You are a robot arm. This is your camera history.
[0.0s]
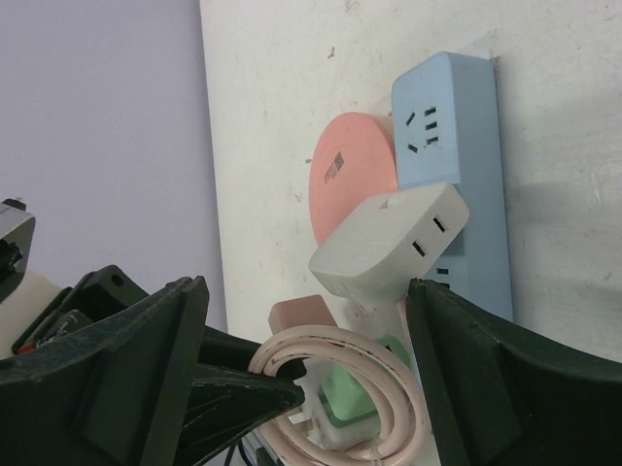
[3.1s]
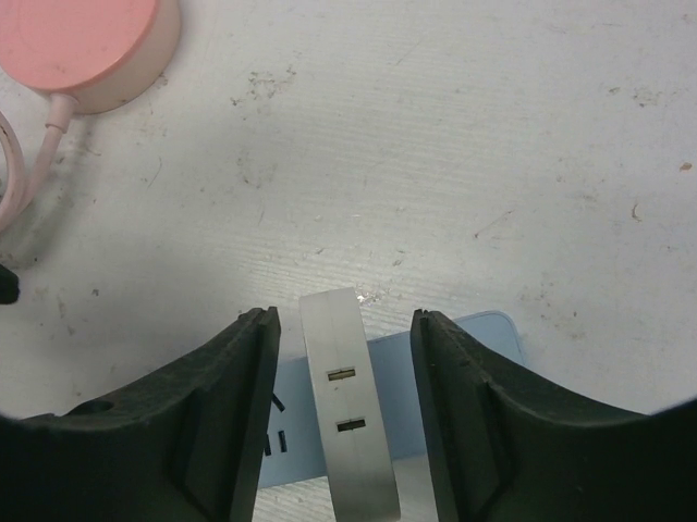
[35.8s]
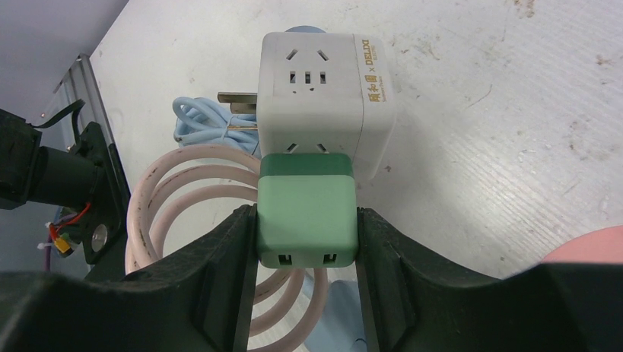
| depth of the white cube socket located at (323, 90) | 135 millimeters. |
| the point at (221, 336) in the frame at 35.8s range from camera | 85 millimeters. |
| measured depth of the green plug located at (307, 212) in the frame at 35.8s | 130 millimeters. |
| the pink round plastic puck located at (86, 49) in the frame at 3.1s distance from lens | 243 millimeters. |
